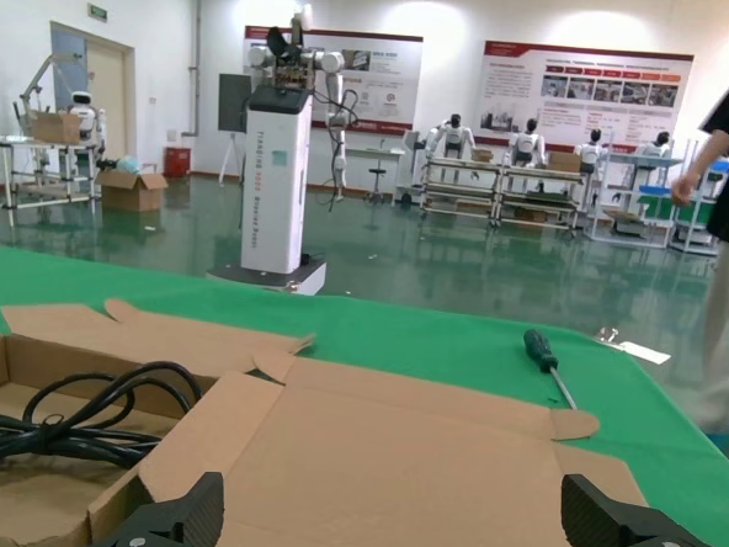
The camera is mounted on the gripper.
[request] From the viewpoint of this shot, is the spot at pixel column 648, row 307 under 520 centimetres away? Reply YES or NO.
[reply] YES.
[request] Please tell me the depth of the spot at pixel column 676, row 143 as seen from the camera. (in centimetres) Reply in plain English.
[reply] The z-distance from the camera to the spot at pixel column 676, row 143 is 606.7 centimetres.
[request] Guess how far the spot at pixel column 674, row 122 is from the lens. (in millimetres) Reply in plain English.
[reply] Relative to the camera, the spot at pixel column 674, row 122 sits at a depth of 5987 millimetres.
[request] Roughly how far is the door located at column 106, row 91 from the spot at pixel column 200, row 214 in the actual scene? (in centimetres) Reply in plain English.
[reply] distance from the door located at column 106, row 91 to the spot at pixel column 200, row 214 is roughly 219.8 centimetres
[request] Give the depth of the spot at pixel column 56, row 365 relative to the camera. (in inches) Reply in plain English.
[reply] Along the camera's viewing axis, the spot at pixel column 56, row 365 is 18.1 inches out.
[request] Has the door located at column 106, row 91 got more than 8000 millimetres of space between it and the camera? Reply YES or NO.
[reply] NO.
